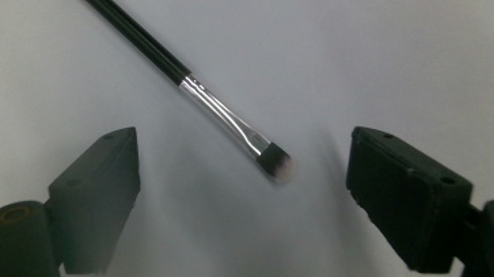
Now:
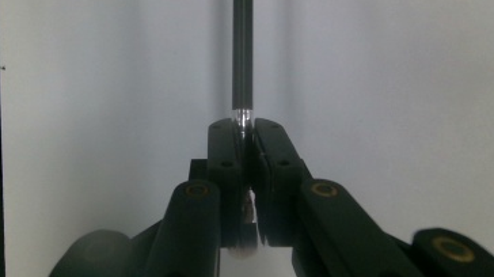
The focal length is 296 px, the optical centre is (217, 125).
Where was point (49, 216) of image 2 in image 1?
out of view
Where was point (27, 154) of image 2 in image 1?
out of view
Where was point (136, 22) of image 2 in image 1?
out of view
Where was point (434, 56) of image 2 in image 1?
out of view
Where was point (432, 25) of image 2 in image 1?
out of view
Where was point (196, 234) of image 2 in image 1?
on the gripper
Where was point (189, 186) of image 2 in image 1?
on the gripper
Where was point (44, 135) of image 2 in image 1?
out of view
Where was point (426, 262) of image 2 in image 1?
on the gripper
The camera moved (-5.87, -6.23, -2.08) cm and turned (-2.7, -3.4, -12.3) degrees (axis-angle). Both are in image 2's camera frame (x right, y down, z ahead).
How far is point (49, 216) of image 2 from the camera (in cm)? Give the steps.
Same point in image 1: out of view, so can't triangulate
Estimated depth: about 14.5 cm
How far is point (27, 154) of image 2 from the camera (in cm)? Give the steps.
Same point in image 1: out of view, so can't triangulate
Estimated depth: about 14.8 cm
